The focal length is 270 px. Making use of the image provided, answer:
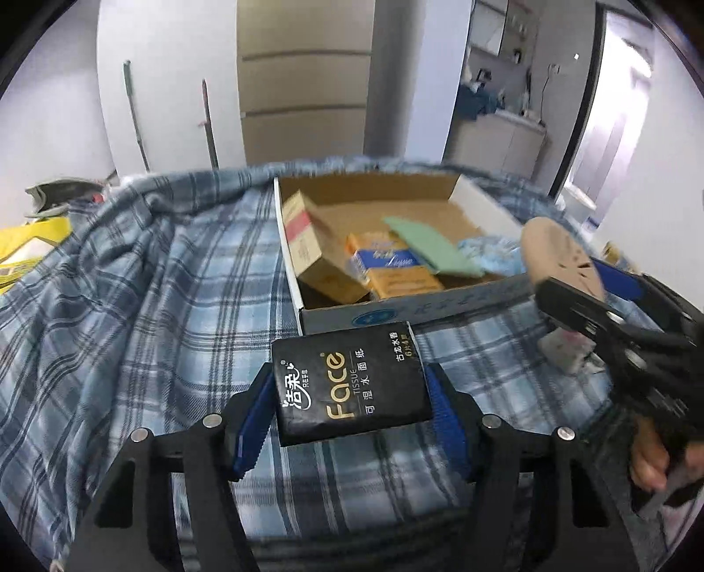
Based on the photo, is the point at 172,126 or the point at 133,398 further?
the point at 172,126

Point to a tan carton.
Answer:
(307, 246)

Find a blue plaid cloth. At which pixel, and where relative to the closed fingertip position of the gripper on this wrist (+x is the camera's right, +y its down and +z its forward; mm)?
(154, 286), offset (-180, -44, 69)

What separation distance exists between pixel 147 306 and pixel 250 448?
7.34 inches

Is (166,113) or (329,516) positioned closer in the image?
(329,516)

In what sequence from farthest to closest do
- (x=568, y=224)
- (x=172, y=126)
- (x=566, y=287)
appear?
(x=172, y=126) > (x=568, y=224) > (x=566, y=287)

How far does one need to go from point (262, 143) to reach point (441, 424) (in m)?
1.165

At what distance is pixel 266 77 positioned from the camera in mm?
734

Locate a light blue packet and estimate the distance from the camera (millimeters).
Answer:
(492, 253), 218 millimeters

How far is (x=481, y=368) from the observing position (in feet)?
0.590

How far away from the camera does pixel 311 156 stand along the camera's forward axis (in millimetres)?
1053

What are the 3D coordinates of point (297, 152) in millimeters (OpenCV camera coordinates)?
(-229, -619, 1020)

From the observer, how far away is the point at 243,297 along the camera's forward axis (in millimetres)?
210

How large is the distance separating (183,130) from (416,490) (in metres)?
1.747

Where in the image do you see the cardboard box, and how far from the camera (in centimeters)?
(396, 308), 17.0 centimeters

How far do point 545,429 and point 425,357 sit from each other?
0.114 m

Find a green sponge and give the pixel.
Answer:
(428, 246)

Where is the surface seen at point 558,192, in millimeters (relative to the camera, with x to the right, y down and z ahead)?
(1591, -807, 1507)

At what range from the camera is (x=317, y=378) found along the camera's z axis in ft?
0.362

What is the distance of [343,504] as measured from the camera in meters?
0.114

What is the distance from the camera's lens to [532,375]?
0.577 ft

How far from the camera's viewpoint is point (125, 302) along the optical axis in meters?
0.168
